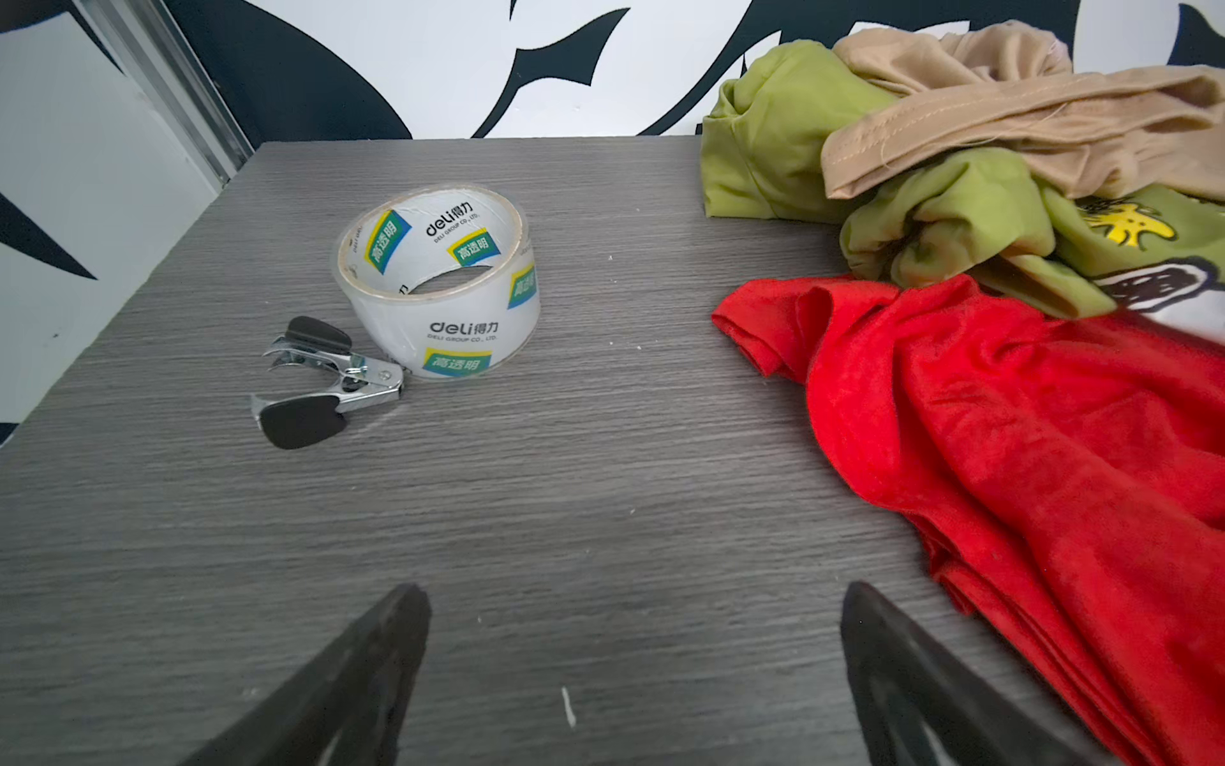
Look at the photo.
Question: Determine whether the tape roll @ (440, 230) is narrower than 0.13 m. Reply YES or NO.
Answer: YES

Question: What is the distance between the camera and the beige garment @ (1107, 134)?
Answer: About 0.170 m from the camera.

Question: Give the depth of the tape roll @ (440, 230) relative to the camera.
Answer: Around 0.239 m.

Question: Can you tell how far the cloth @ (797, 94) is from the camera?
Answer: I'd say 0.232 m.

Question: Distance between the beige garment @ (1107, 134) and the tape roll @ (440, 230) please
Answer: Straight line: 0.305 m.

